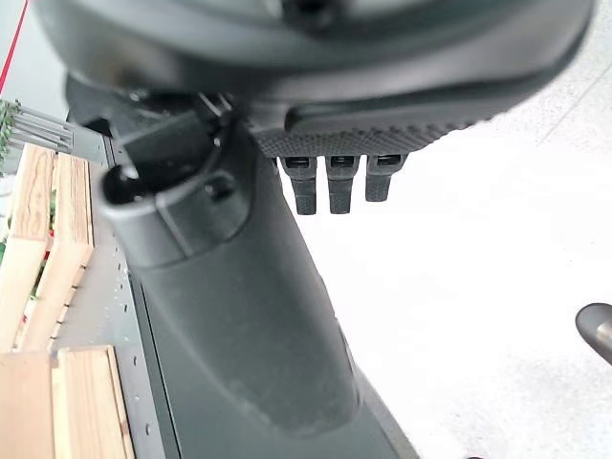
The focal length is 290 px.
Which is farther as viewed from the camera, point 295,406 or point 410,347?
point 410,347

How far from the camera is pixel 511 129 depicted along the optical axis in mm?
490

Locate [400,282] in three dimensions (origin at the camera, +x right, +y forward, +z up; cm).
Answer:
(19.2, 58.0, -9.0)

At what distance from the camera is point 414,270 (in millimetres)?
564

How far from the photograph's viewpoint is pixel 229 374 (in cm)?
6.3

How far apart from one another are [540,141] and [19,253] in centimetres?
93.9

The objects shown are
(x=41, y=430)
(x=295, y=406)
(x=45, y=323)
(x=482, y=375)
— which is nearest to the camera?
(x=295, y=406)

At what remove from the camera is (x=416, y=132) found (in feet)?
0.221

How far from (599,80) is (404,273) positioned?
419mm

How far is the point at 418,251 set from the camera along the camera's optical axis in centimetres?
56.6

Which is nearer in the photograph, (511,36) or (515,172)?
(511,36)

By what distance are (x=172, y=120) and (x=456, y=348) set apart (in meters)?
0.573

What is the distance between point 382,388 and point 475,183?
428mm

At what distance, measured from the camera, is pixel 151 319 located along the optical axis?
44.0 cm

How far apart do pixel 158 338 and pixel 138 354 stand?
0.031 m

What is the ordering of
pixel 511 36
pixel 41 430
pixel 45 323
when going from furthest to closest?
pixel 45 323 > pixel 41 430 > pixel 511 36

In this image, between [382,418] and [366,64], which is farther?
[382,418]

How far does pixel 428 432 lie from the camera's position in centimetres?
50.3

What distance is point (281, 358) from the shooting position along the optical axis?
0.213ft

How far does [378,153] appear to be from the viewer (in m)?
0.087

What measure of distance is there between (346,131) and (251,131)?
0.069ft

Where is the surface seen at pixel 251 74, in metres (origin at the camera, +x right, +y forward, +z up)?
(-0.008, 0.047, 0.026)

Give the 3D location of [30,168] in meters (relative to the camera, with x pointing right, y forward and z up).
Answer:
(-0.678, 0.709, 0.170)
